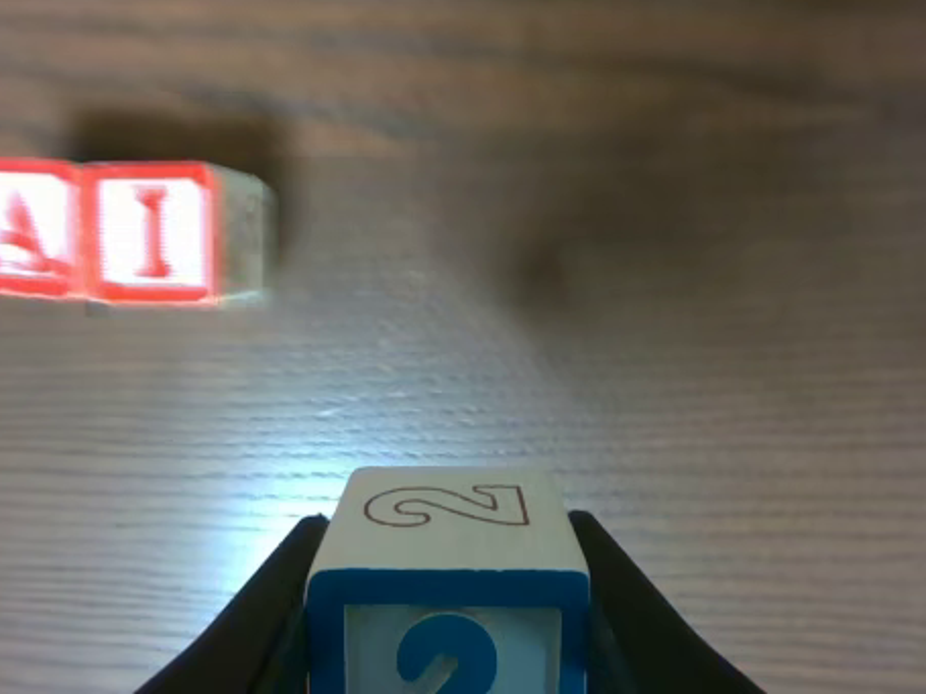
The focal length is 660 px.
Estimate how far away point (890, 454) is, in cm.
15.4
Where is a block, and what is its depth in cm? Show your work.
Position in the image: (448, 585)
Endpoints: (308, 581), (589, 581)
Apparent span = 589 - 308 = 281 px
Actual span ~ 2.9 cm
Depth = focal length * actual span / apparent span = 660 * 2.9 / 281 = 6.8 cm
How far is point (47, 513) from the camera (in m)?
0.18
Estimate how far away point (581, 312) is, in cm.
16.0
